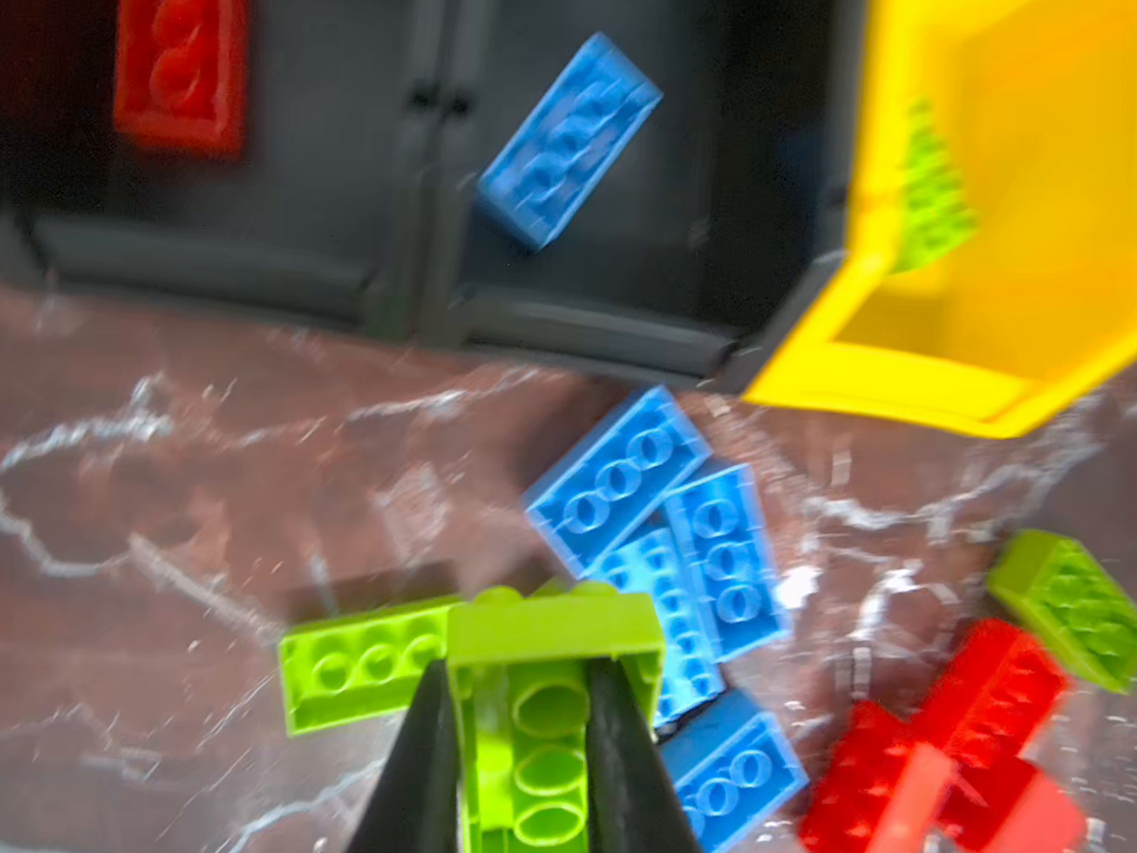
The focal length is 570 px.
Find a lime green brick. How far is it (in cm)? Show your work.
Location: (1051, 584)
Edges: (1044, 641), (1109, 576)
Span in the image = sqrt((1109 - 1044)**2 + (641 - 576)**2) = 92 px
Physical span ~ 4.0 cm
Depth = focal length * physical span / span in the image = 570 * 4.0 / 92 = 24.8 cm
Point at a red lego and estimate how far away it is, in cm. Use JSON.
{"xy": [181, 28], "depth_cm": 18.3}
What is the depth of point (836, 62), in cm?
16.3
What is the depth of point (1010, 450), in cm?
26.8
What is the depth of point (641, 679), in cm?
8.6
